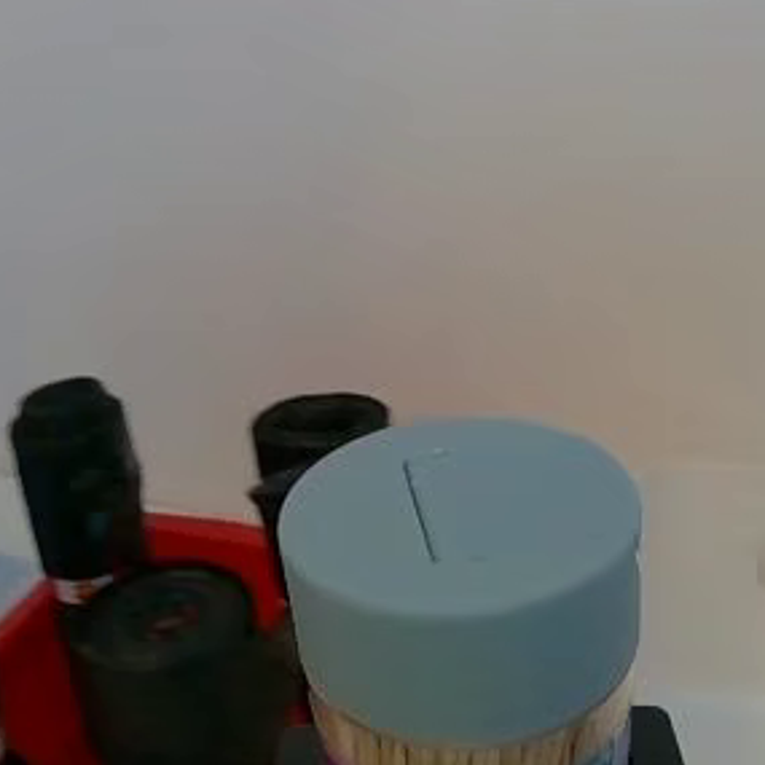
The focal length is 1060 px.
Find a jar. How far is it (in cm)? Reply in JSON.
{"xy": [460, 554], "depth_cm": 12.4}
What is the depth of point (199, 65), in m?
0.471
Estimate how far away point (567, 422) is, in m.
0.501
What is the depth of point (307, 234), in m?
0.495
